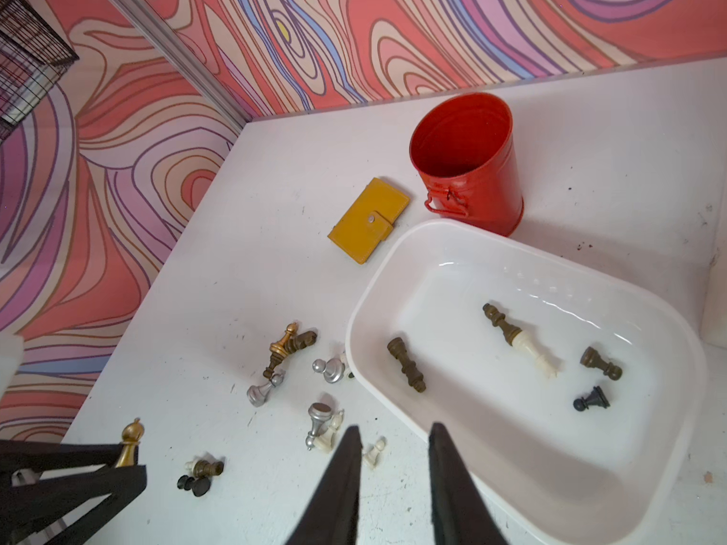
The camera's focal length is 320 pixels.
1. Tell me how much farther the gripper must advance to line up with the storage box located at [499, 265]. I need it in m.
Something like 0.218 m.
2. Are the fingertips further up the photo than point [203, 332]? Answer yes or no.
No.
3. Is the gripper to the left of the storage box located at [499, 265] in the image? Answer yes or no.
Yes
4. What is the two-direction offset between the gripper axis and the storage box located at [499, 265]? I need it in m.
It's 0.099 m to the right and 0.059 m down.
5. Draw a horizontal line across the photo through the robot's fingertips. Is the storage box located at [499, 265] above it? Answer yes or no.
Yes.
